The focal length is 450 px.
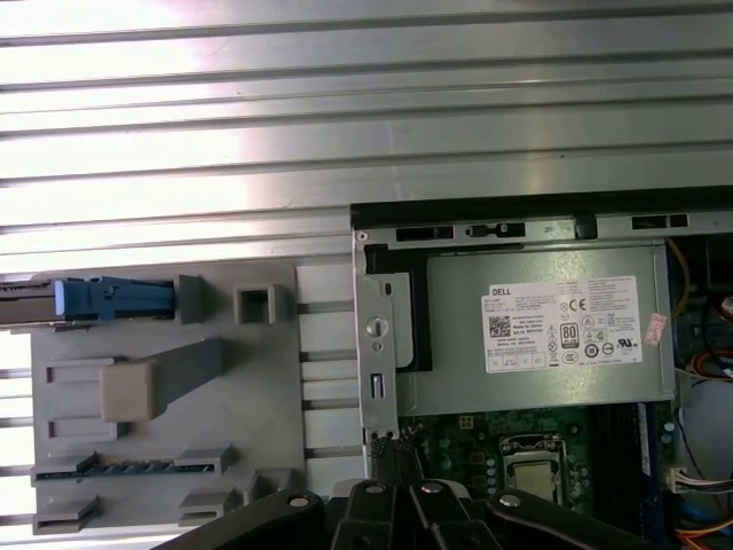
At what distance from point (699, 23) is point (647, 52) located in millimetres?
50

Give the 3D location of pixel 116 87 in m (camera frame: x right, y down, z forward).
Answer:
(-0.212, -0.163, 0.379)

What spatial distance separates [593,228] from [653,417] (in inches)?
7.87

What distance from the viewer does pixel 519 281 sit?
218 millimetres

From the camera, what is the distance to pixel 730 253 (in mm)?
218

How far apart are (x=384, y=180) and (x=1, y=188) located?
322 millimetres

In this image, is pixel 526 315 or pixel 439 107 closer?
pixel 526 315

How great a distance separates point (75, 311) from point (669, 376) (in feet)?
0.951

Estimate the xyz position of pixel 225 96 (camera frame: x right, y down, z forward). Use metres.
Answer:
(-0.119, -0.154, 0.379)

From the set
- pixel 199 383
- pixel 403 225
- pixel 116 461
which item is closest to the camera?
pixel 403 225

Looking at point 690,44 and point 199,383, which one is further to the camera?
point 690,44

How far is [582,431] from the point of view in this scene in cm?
35.7

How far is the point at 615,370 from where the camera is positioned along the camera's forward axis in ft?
0.716

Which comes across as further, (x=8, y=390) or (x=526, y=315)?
(x=8, y=390)

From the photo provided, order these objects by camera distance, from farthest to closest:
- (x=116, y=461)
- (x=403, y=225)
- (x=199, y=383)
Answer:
(x=116, y=461) → (x=199, y=383) → (x=403, y=225)

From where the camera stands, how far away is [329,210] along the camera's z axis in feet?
1.241

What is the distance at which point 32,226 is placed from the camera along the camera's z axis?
37.5 centimetres

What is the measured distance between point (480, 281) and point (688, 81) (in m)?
0.324

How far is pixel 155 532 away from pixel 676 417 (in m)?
0.430

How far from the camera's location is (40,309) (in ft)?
0.720

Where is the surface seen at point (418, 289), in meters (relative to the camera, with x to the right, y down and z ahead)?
(0.024, 0.004, 0.208)

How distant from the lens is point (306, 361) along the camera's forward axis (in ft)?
1.227

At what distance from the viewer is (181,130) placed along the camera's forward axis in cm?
37.8
